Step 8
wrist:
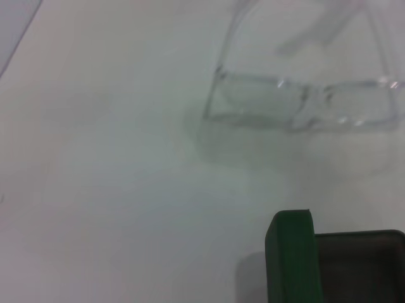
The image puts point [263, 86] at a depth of fourteen inches.
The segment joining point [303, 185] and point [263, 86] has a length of four inches.
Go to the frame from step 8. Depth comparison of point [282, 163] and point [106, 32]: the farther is point [106, 32].
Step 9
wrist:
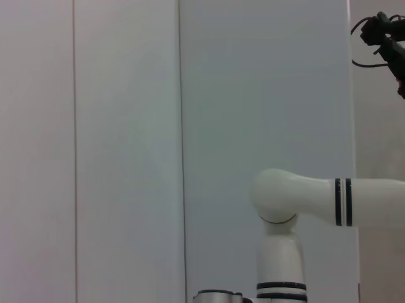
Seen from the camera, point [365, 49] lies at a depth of sixty-four inches.
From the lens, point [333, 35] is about thirty-two inches away.
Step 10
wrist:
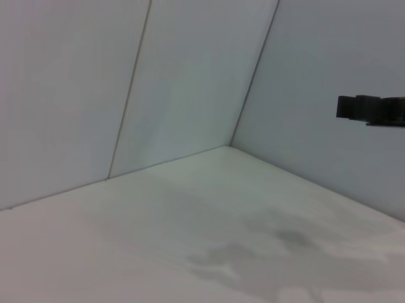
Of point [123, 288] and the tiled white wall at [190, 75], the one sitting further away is the tiled white wall at [190, 75].
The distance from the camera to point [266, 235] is twenty-two inches.
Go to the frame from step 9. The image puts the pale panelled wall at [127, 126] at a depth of twenty-eight inches.
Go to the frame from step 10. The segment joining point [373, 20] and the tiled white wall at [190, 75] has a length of sixteen inches.
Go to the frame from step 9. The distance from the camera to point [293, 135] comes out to thirty-two inches.
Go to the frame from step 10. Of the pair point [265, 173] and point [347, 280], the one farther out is point [265, 173].
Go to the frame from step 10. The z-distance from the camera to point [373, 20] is thirty-one inches.
